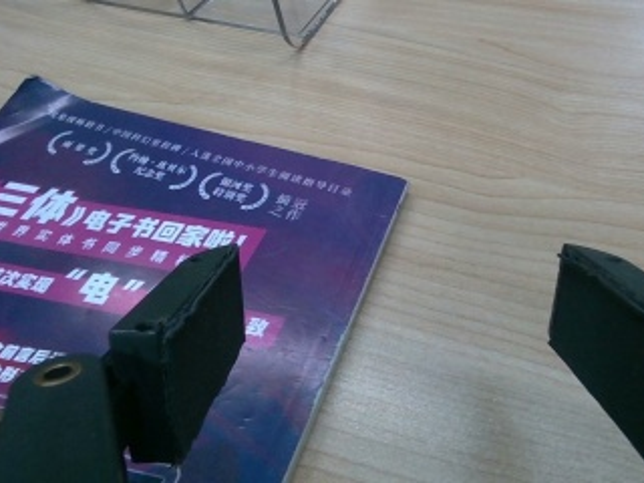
The Euclidean distance from the surface at <411, 393> to the surface at <149, 39> measures 246 mm.
Between the surface at <411, 393> and the surface at <616, 139>, the one more in the foreground is the surface at <411, 393>.
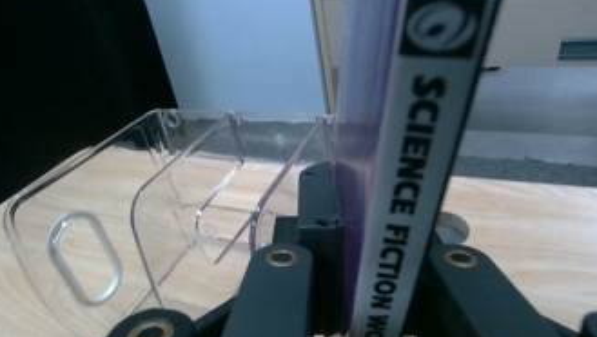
The Euclidean distance from the surface at <474, 154> to the surface at <193, 24> measures 1213 mm.
Between the surface at <220, 241> and the surface at <147, 149>, the one more in the foreground is the surface at <147, 149>.
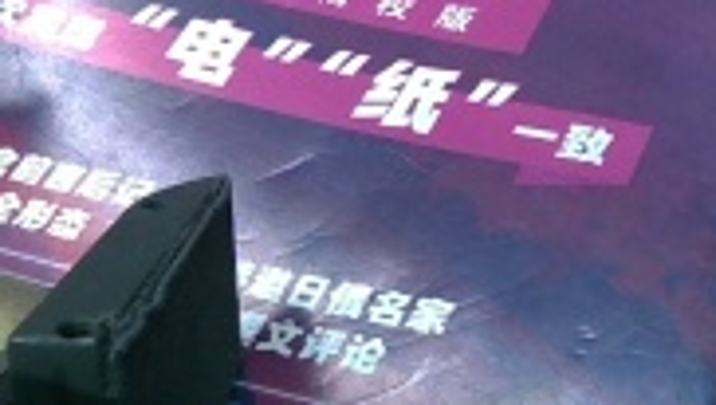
The Euclidean distance from the surface at <249, 371> to the surface at <206, 45> measures 54 mm.
Between the surface at <450, 237> and the surface at <76, 296>, the one more in the foreground is the surface at <76, 296>.
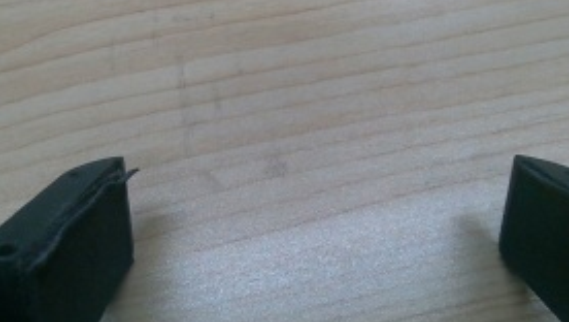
The Euclidean distance from the surface at <147, 294> to the surface at <242, 106> measures 56 mm.
Between the surface at <549, 294> and the surface at <295, 246>, the one more in the foreground is the surface at <549, 294>.
